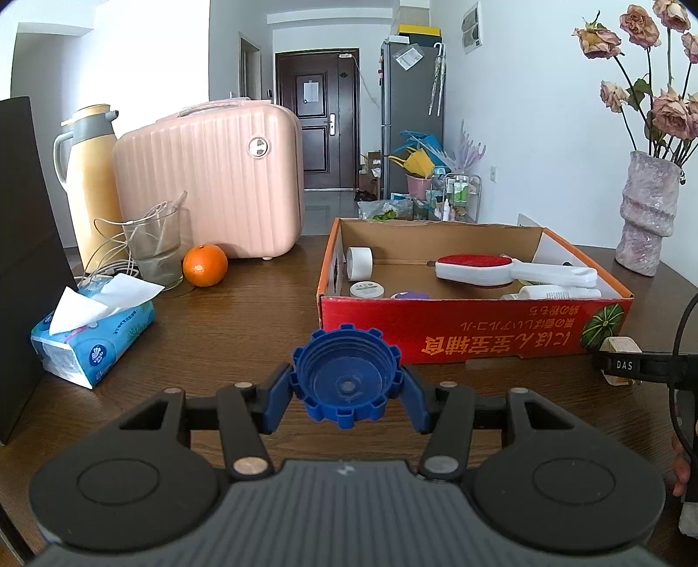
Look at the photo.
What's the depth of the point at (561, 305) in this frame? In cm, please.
The range from the camera to the point at (561, 305) is 24.9 cm.
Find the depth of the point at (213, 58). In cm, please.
The point at (213, 58) lies at roughly 205.5 cm from the camera.
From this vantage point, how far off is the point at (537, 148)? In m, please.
The point at (537, 148) sits 1.191 m from the camera.
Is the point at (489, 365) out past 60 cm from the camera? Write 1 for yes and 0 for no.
0
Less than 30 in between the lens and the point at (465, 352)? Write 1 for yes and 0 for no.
1
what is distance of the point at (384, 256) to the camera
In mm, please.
The camera sees the point at (384, 256) at a depth of 476 mm.
